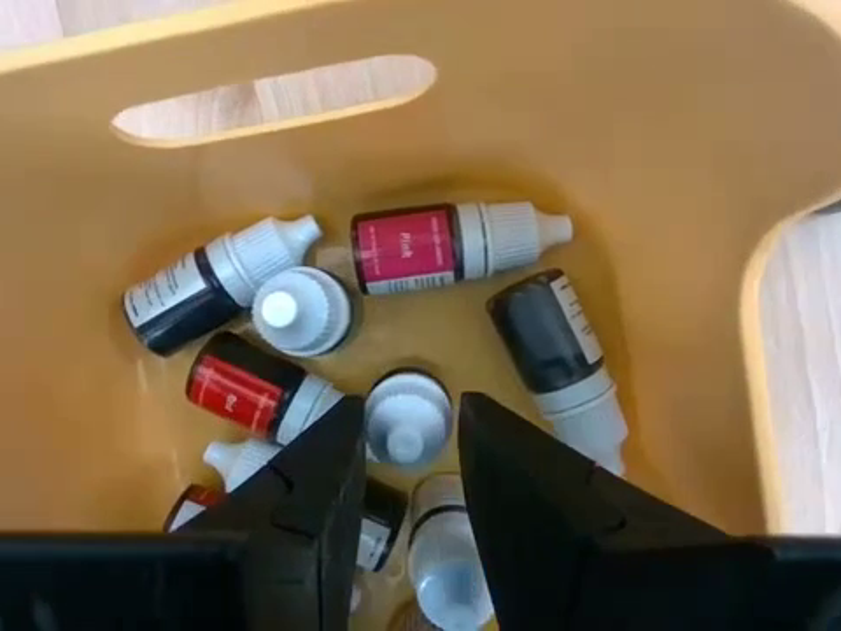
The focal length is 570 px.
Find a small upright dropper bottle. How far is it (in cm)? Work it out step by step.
Pixel: (405, 418)
Opposite edges: (409, 370), (409, 468)
Apparent size = 468 − 370 = 98 px
Actual size ≈ 2.0 cm
Distance = focal length × actual size ÷ apparent size = 570 × 2.0 ÷ 98 = 11.6 cm
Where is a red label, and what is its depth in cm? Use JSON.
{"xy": [253, 386], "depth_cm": 12.8}
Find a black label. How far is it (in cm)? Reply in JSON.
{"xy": [209, 286], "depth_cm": 12.9}
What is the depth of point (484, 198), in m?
0.132
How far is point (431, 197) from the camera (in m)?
0.132
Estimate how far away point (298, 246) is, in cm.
13.2
